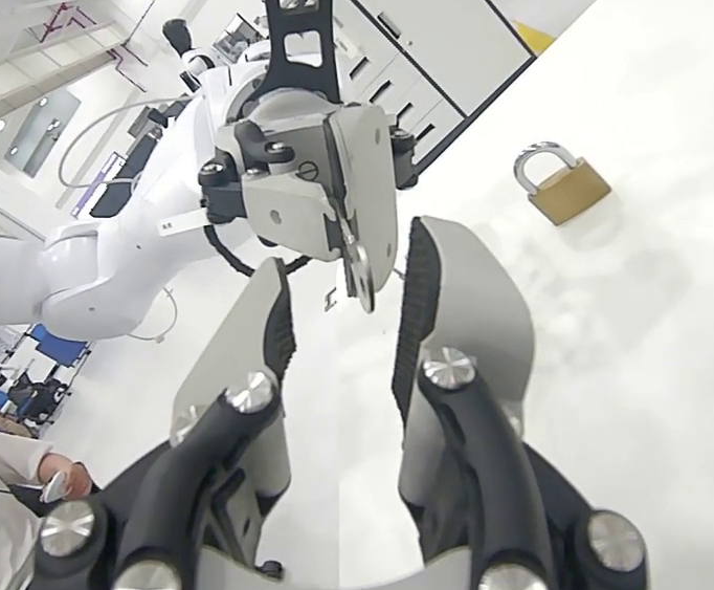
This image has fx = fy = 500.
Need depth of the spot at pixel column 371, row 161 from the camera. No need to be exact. About 20 cm.
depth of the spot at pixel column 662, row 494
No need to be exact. About 22 cm.
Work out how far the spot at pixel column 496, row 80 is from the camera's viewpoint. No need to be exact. About 232 cm.
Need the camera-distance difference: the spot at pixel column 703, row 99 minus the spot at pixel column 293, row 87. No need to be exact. About 8 cm.
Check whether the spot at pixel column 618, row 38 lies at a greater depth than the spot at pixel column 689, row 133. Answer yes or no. Yes.
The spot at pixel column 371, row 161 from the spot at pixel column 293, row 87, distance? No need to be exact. About 9 cm.
